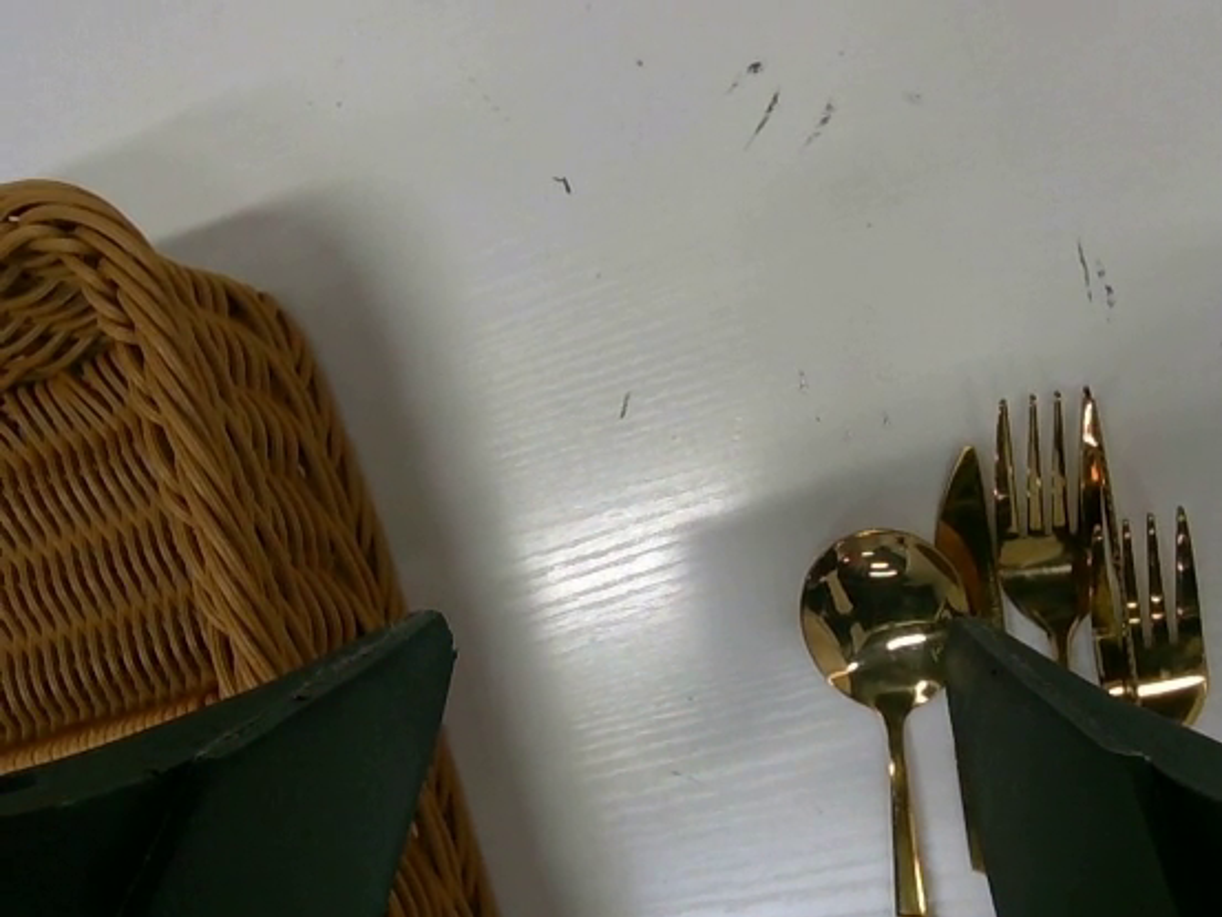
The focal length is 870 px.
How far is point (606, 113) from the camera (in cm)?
22.0
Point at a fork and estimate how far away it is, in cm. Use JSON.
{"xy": [1044, 557], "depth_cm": 20.1}
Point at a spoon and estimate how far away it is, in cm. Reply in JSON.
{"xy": [880, 595], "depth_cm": 18.6}
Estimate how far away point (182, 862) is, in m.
0.078
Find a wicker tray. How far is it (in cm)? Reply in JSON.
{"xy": [193, 551], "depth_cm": 18.7}
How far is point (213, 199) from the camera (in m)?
0.247
